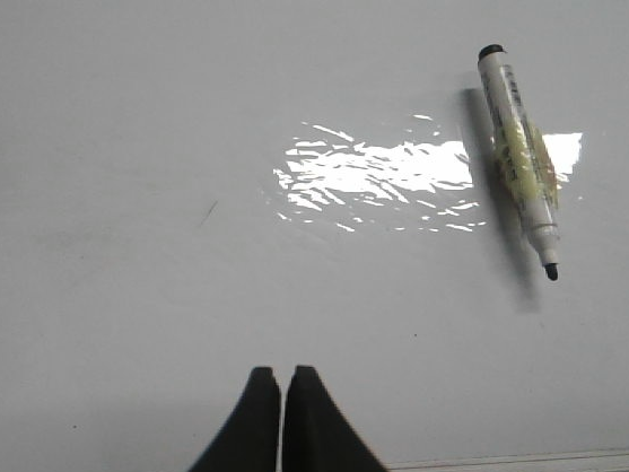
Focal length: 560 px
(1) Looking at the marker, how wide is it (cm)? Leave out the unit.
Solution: 2.4
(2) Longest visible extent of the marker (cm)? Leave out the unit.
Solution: 12.0
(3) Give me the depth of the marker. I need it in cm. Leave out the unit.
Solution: 27.3
